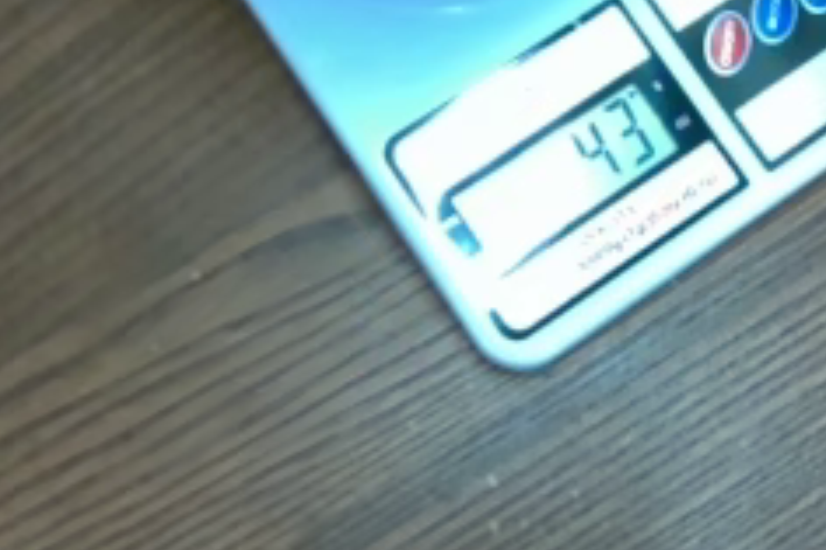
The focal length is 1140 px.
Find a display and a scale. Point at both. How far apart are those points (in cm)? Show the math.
Display: at (593, 155), depth ≈ 26.6 cm
Scale: at (600, 43), depth ≈ 27.0 cm
Offset in the image plane ≈ 2.7 cm
Depth offset = 27.0 − 26.6 = 0.4 cm
Total distance = √(offset in the image plane² + depth offset²) = √(2.7² + 0.4²) = 2.7 cm
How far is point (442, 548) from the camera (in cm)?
26.1
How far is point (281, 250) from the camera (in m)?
0.278
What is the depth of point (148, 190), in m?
0.281
